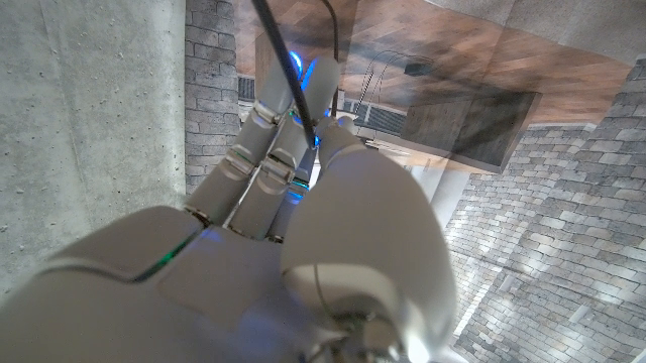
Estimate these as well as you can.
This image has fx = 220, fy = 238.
the surface at x=469, y=122 camera distance (centimeters): 37.4
the surface at x=371, y=67 camera distance (centimeters): 38.3
the surface at x=444, y=190 camera range (centimeters): 41.5
the surface at x=390, y=51 camera distance (centimeters): 37.2
